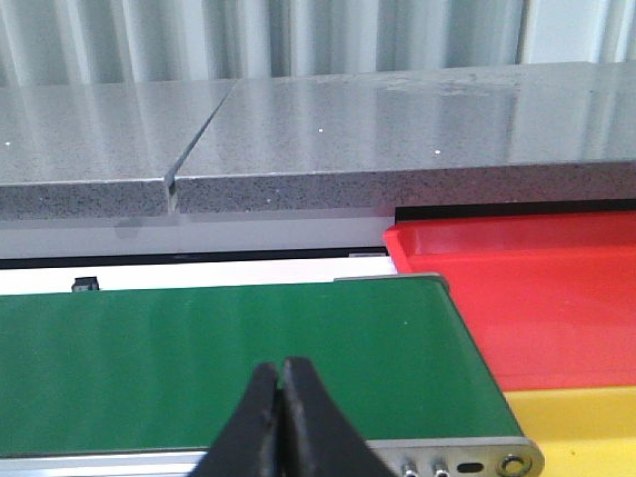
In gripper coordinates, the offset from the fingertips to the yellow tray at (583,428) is eighteen centimetres to the right, fourteen centimetres down and eighteen centimetres forward.
